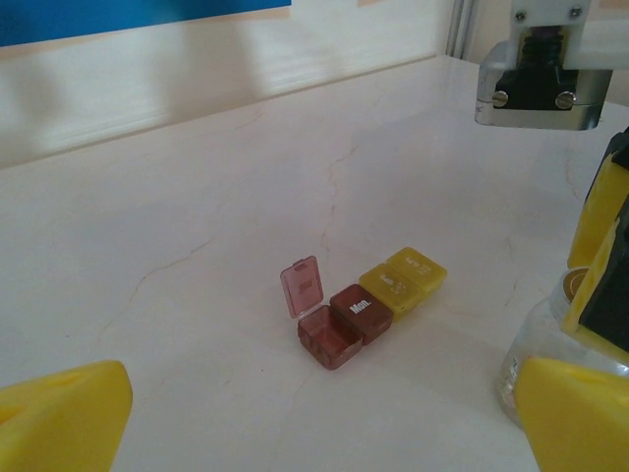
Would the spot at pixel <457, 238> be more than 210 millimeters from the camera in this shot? Yes.
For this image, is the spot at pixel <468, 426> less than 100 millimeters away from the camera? No.
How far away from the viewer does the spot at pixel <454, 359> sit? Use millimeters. 257
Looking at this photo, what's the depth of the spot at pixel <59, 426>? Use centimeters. 6.8
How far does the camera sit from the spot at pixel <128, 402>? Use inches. 3.6
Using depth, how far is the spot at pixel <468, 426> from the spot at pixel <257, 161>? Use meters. 0.357
